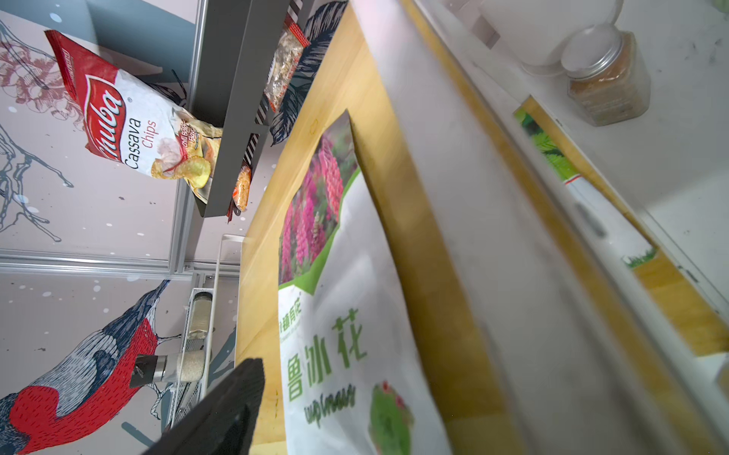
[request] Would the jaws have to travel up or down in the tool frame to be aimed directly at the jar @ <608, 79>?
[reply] The gripper should go up.
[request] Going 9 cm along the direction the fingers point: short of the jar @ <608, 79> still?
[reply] yes
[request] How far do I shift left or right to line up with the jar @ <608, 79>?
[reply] 22.6 cm to the right, roughly.
